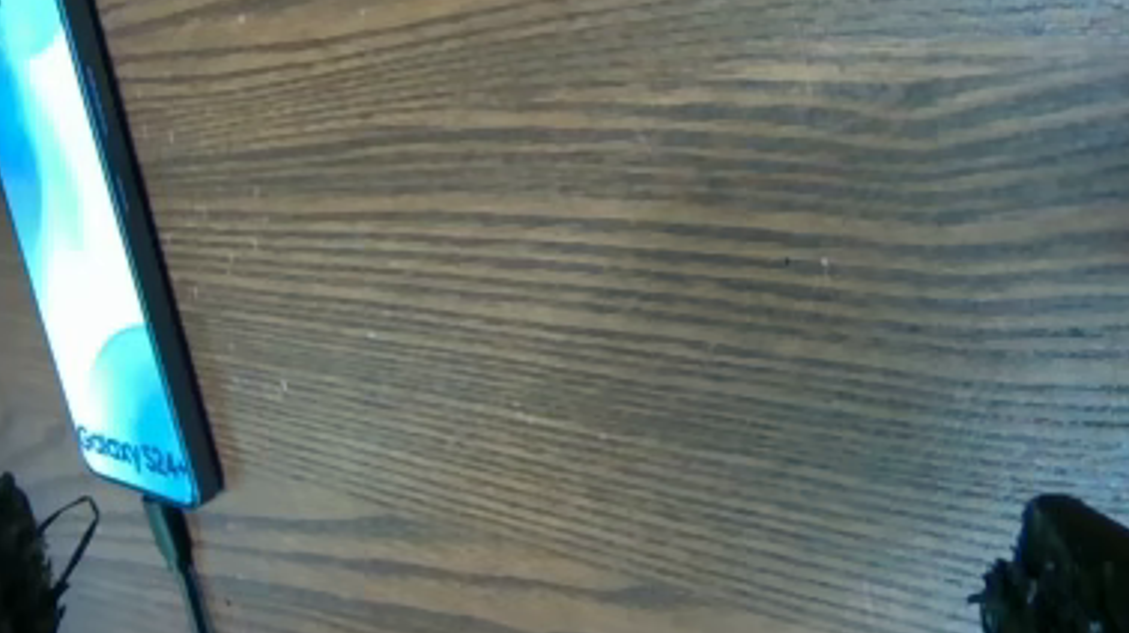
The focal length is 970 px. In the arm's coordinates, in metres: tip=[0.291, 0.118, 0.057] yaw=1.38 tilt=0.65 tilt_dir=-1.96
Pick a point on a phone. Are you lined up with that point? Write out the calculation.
Phone: pixel (28, 22)
Where the gripper would land if lowered vertically: (815, 308)
Error right in the image ≈ -0.225 m
Error up in the image ≈ 0.024 m
Image right, in the arm's axes = (cos(yaw), sin(yaw)) = (cos(1.38), sin(1.38)) = (0.190, 0.982)
Image up, in the arm's axes = (-sin(yaw), cos(yaw)) = (-0.982, 0.190)
Move = error right × image right + error up × image up = -0.225 × (0.190, 0.982) + 0.024 × (-0.982, 0.190) = (-0.066, -0.216) m
Target = tip + move = (0.291, 0.118) + (-0.066, -0.216) = (0.225, -0.098) m
Distance to move = √((-0.066)² + (-0.216)²) = 0.226 m
Lined up (within 0.02 m)? 0.226 ≥ 0.02, so no
